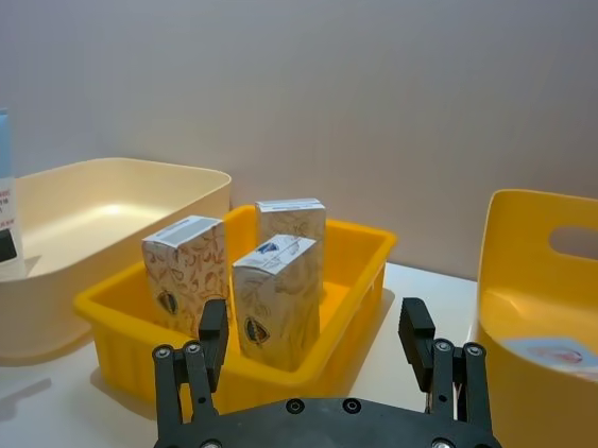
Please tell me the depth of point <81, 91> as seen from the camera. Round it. 65 cm
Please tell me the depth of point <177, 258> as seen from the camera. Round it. 30 cm
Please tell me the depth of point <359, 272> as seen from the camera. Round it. 44 cm
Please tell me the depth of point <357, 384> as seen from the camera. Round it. 33 cm
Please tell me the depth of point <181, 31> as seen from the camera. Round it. 54 cm
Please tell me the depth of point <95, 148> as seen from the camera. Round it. 68 cm
